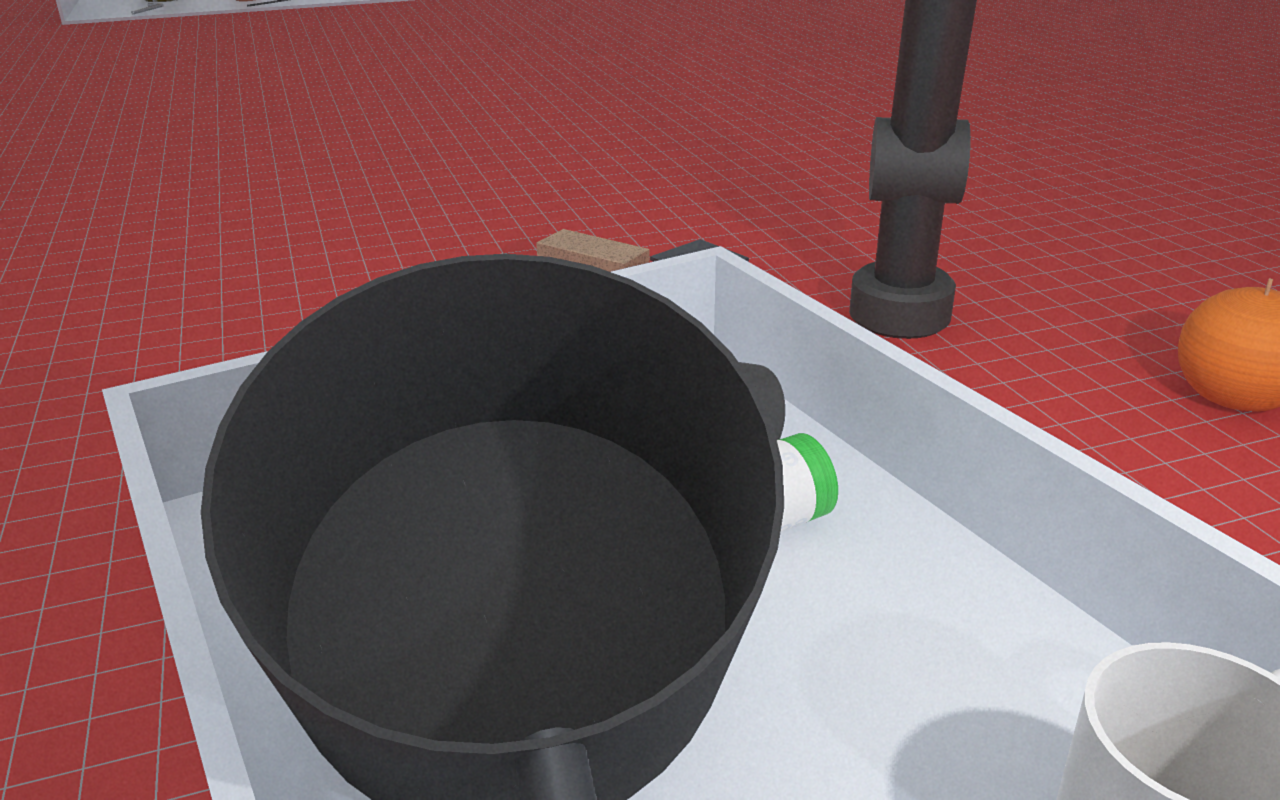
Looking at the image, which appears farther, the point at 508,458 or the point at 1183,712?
the point at 508,458

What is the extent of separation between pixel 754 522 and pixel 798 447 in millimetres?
160

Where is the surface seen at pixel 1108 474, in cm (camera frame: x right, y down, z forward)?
(21.7, 3.4, 49.4)

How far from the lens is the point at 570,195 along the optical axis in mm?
1075

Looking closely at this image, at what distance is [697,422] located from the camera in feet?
1.48

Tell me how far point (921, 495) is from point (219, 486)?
38.7 cm

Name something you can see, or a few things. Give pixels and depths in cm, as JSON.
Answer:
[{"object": "pot", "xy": [495, 528], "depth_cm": 48.3}]

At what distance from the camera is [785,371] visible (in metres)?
0.69

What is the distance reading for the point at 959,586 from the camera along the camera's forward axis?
1.761ft

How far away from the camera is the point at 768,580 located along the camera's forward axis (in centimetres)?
54.3

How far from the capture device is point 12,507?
2.013 ft

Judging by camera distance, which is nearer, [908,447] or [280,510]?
[280,510]

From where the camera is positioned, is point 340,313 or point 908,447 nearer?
point 340,313

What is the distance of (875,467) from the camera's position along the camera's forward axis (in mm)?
632

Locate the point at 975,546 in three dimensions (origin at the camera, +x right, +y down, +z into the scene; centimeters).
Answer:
(17.7, 7.7, 56.5)

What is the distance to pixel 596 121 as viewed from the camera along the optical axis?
1315mm

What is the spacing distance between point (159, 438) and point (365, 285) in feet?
0.81

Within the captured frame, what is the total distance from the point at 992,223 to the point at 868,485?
0.47 m
